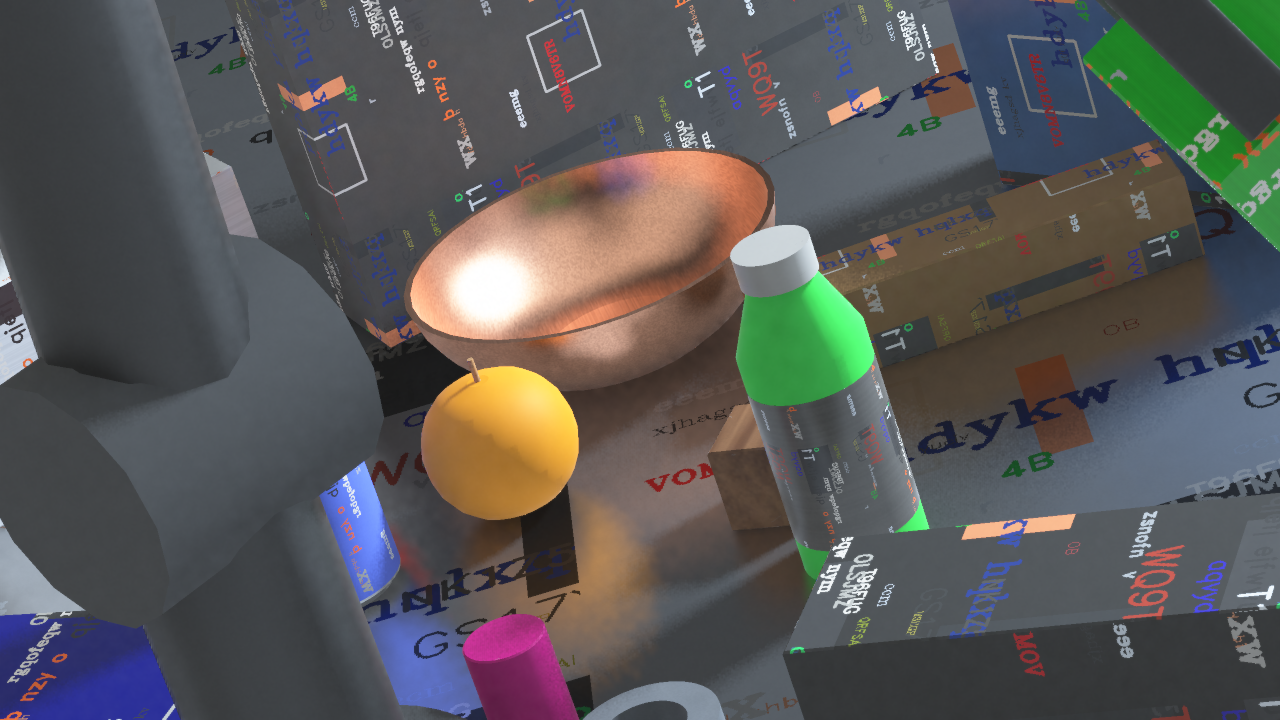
| Distance (point <679, 114>, the box at <1018, 253>) | 0.25 m. |
| shallower of the bowl at <594, 267> and the bottle at <819, 399> | The bottle. |
| the box at <1018, 253> behind point <162, 593> (depth) | 0.33 m. |
| extra camera distance point <823, 79> compared to point <213, 465> | 0.56 m. |
| 3D dist the bottle at <819, 399> to the bowl at <594, 267> | 0.33 m. |
| sensor-to-point <679, 114> distance | 1.99 m. |
